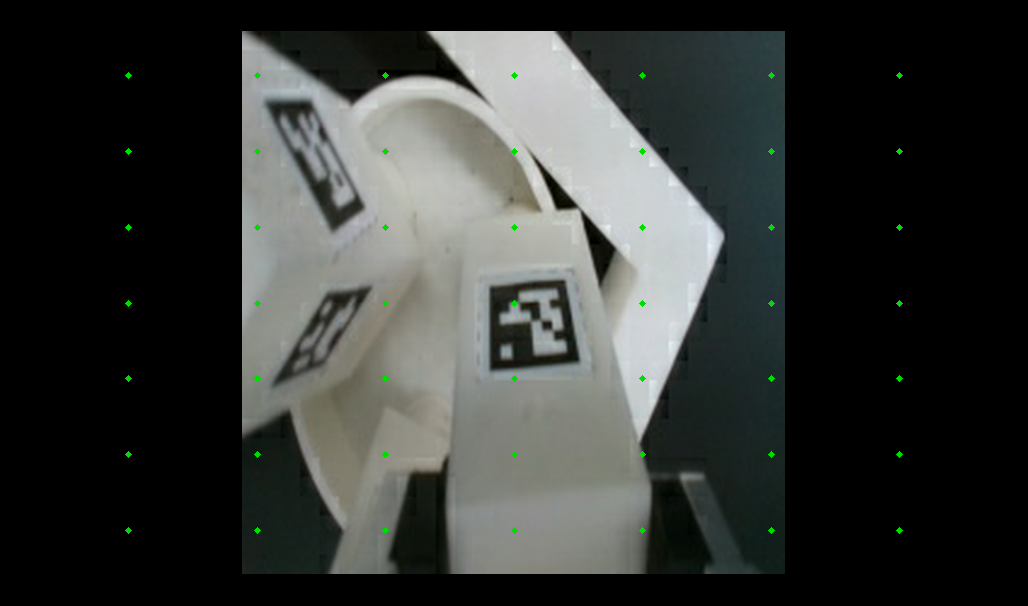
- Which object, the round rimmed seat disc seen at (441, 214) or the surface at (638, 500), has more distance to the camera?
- the round rimmed seat disc seen at (441, 214)
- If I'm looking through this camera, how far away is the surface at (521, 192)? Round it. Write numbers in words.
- five inches
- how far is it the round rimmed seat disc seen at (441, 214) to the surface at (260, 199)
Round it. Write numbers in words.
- three inches
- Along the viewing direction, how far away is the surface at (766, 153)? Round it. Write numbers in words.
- six inches
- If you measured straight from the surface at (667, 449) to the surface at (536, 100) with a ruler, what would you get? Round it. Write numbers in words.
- four inches
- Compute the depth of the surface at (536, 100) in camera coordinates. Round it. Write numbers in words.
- five inches
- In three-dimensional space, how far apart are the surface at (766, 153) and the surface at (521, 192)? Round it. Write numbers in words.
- four inches
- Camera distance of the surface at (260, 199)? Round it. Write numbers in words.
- three inches
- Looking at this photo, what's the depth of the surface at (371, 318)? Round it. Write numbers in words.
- five inches
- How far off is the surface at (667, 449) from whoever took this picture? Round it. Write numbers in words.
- seven inches
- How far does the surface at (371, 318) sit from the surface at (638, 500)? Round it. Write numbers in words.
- four inches
